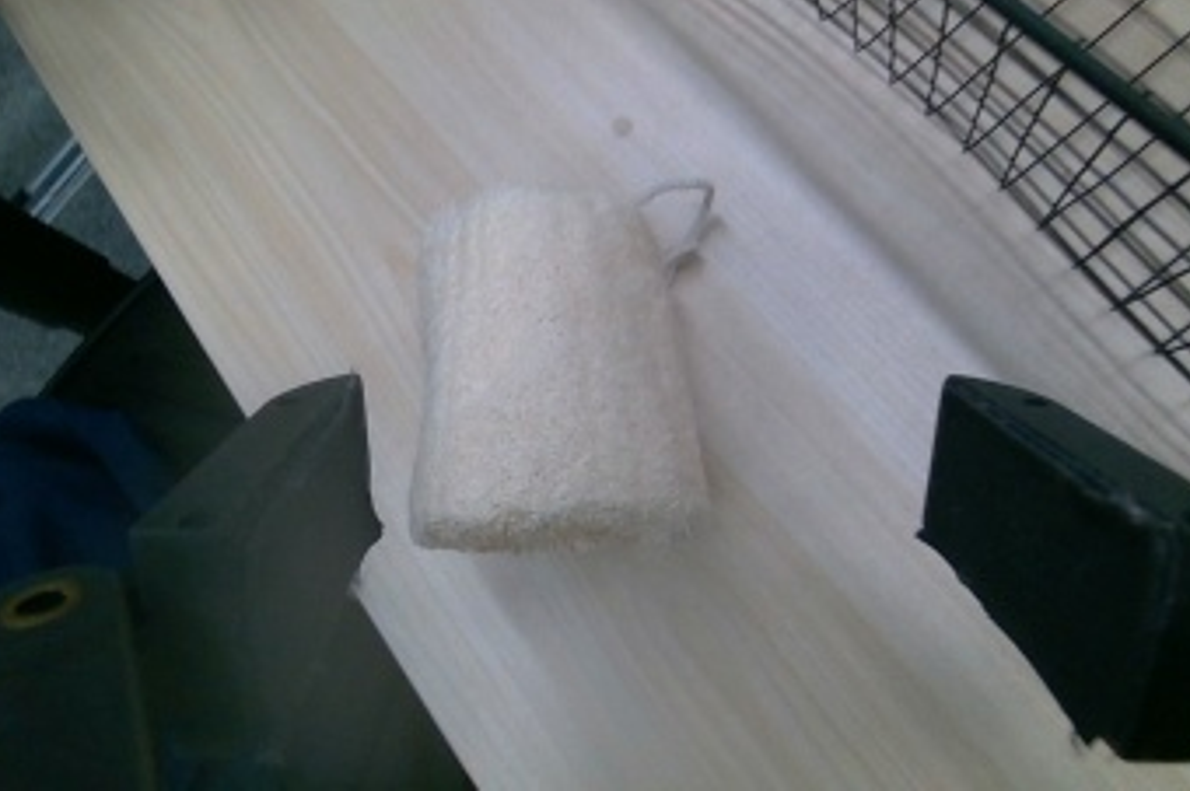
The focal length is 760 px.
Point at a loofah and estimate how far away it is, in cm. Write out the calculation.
Location: (554, 372)
Endpoints: (558, 539), (567, 193)
Apparent size = √((567 − 558)² + (539 − 193)²) = 346 px
Actual size ≈ 7.4 cm
Depth = focal length × actual size / apparent size = 760 × 7.4 / 346 = 16.3 cm
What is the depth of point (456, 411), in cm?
15.5
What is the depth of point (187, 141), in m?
0.280
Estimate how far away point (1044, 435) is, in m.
0.079
